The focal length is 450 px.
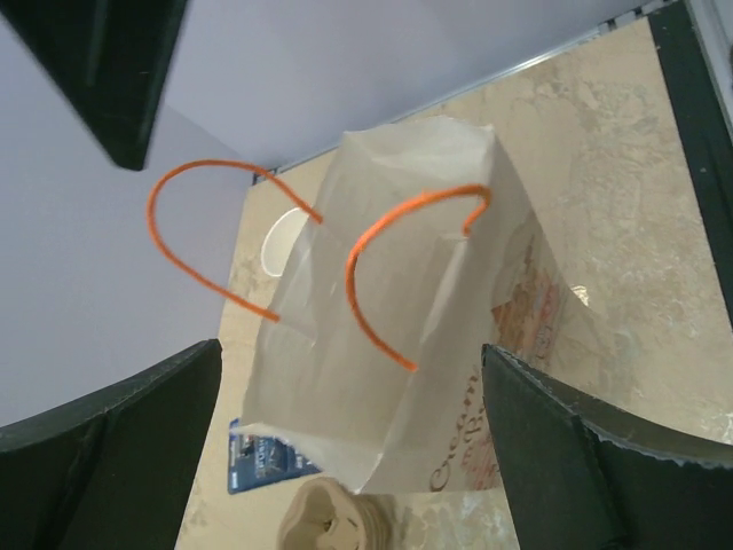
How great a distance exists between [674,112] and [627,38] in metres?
0.130

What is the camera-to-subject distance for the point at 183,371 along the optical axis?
0.116 metres

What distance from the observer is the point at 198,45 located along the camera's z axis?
26.09 inches

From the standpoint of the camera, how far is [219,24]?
24.69 inches

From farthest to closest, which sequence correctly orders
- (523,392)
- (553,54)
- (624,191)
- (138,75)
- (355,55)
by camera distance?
(355,55) → (553,54) → (624,191) → (138,75) → (523,392)

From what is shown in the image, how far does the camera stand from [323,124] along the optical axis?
791mm

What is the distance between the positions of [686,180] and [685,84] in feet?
0.386

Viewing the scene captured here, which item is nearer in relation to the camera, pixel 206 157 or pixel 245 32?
pixel 245 32

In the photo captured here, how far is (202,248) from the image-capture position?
0.788 m

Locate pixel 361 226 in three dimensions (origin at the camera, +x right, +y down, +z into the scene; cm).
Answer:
(-0.9, -3.7, 31.5)

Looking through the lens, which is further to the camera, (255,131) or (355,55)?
(255,131)

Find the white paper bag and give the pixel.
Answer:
(448, 299)

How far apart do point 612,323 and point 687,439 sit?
1.283ft

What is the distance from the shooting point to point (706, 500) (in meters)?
0.050

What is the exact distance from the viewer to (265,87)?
0.726 m

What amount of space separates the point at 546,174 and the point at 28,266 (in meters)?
0.658

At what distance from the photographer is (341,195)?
31.7 centimetres

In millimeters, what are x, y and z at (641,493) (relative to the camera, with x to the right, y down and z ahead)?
(37, 30, 61)
